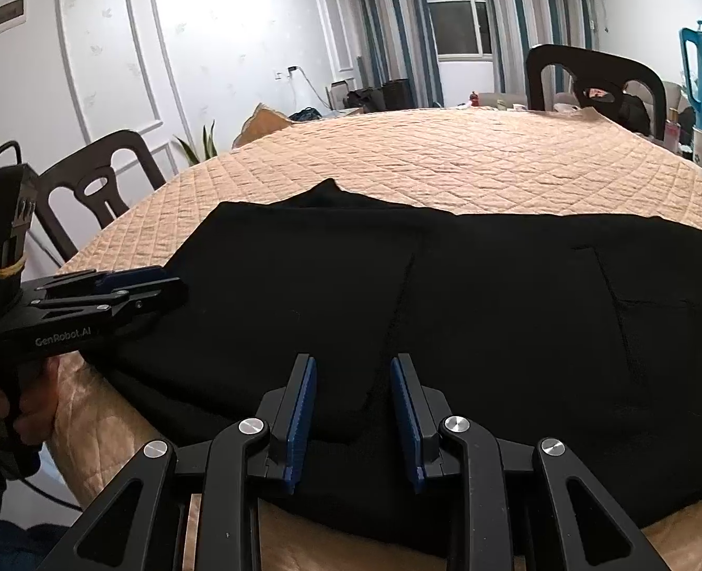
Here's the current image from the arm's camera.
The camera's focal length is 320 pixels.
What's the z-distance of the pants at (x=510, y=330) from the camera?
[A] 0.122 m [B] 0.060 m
A

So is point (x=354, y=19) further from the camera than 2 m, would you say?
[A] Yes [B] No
A

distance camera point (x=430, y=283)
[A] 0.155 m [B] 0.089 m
A

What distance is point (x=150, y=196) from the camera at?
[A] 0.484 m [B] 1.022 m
A

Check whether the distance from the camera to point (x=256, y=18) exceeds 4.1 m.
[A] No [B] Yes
A

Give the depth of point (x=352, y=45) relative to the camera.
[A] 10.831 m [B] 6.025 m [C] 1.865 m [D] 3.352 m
D

